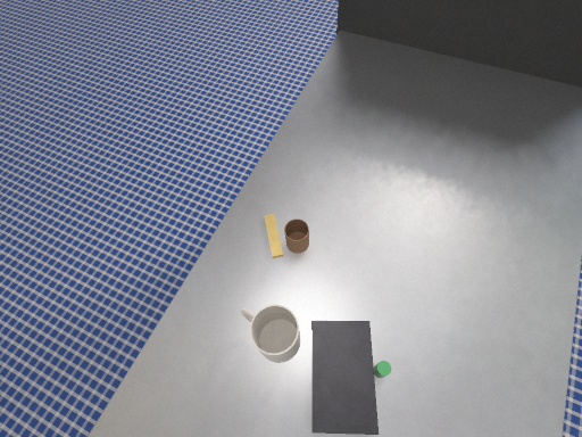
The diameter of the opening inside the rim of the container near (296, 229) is 5 centimetres.
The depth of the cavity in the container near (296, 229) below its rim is 6 centimetres.
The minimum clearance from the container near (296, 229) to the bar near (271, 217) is 1 centimetre.
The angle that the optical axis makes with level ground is 62°.
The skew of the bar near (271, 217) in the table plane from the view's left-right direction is 78°.
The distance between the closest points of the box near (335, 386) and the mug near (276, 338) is 2 centimetres.
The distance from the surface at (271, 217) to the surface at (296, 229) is 7 centimetres.
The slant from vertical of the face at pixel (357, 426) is 90°.
